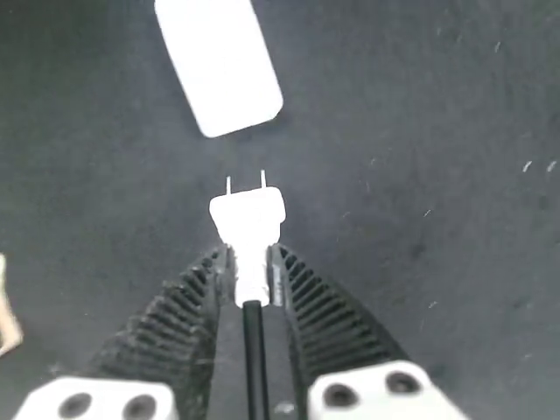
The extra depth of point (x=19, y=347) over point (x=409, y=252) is 1.2 inches.
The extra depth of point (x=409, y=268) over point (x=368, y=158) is 1.1 inches.
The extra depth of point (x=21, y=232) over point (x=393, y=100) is 1.2 inches.
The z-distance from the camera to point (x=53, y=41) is 6.0 inches.
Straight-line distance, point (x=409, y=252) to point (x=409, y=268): 0.4 inches.
